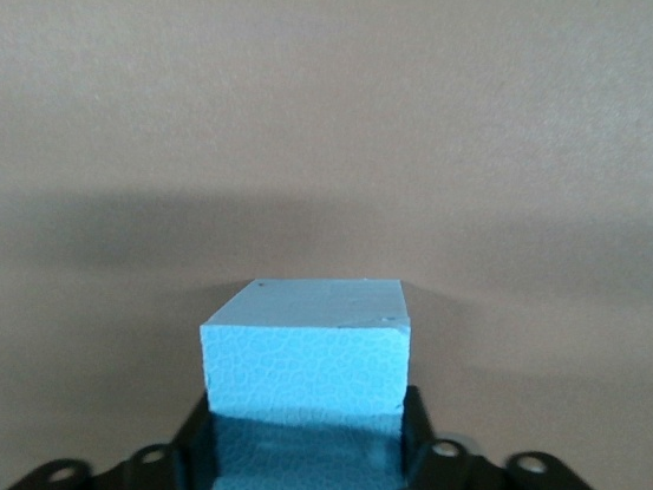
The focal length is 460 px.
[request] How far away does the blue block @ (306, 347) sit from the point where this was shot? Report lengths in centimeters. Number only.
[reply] 12.9
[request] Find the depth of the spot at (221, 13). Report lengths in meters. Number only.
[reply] 0.173
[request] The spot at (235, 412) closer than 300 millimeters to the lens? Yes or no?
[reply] yes
